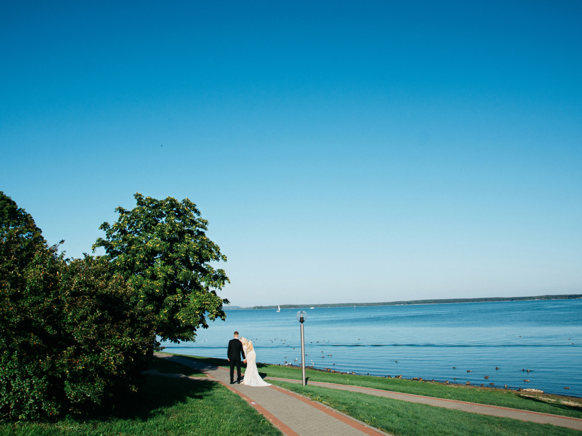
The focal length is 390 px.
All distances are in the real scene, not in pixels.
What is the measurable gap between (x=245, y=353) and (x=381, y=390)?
6.41 m

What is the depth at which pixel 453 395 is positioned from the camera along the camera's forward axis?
17.6 m

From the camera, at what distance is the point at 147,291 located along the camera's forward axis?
16556 mm

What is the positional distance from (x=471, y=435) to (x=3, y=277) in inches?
434

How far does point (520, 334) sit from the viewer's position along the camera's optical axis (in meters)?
57.7

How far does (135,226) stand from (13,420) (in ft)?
44.0

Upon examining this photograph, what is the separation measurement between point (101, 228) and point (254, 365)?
11.0m

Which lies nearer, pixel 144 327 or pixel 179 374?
pixel 144 327

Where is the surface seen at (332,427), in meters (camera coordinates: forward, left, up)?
(8.70, -0.90, -4.62)

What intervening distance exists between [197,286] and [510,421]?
1320 centimetres

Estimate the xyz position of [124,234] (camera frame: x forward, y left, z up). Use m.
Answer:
(19.29, 8.34, -0.84)

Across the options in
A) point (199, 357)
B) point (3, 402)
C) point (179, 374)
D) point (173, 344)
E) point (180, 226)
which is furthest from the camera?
point (173, 344)

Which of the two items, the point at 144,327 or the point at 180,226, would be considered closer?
the point at 144,327

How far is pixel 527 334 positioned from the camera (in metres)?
56.1

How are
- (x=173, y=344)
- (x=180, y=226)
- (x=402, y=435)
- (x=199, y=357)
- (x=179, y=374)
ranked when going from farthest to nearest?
(x=173, y=344), (x=199, y=357), (x=180, y=226), (x=179, y=374), (x=402, y=435)

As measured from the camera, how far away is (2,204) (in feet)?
82.5

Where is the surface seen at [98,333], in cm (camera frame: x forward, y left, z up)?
(742, 371, -223)

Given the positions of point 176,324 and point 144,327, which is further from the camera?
point 176,324

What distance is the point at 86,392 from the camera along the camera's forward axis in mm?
6707

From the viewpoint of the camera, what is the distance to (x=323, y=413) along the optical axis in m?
9.96

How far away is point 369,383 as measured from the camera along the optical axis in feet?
67.2

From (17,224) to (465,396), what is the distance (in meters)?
27.1

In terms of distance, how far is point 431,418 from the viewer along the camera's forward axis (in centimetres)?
1120
